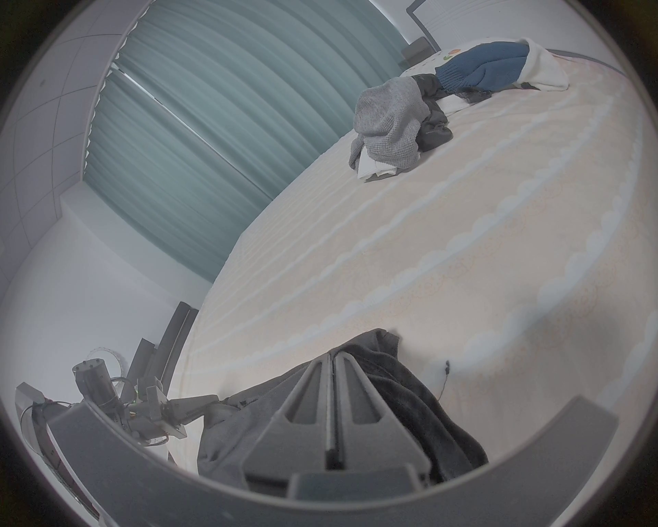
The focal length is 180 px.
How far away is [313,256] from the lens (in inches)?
11.06

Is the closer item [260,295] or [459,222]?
[459,222]

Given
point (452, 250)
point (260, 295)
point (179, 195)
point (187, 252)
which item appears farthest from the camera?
point (187, 252)

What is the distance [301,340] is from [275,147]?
1.489m

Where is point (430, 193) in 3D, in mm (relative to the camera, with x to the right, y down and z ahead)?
(117, -81, 179)

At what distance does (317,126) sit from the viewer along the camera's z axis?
112.7 cm

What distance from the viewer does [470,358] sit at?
0.081 metres

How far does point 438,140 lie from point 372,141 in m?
0.105

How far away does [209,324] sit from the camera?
0.531 m

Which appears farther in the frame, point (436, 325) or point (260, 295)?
point (260, 295)

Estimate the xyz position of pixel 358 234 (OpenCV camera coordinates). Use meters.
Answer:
(0.040, -0.040, 0.231)

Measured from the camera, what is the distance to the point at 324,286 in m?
0.218

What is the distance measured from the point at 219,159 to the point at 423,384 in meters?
1.789

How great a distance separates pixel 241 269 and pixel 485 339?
0.681 m

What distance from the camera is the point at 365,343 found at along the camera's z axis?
0.357 ft

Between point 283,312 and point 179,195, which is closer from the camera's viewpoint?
point 283,312

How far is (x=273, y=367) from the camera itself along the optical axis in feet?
0.634

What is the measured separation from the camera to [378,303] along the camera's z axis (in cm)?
15.1

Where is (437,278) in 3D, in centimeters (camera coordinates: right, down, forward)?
(8.5, 1.1, 12.5)

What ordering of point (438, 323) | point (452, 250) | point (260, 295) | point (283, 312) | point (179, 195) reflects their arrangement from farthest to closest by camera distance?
point (179, 195) > point (260, 295) > point (283, 312) > point (452, 250) > point (438, 323)

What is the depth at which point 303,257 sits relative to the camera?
30.3cm

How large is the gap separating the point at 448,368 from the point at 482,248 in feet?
0.295

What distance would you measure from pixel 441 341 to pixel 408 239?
0.101m
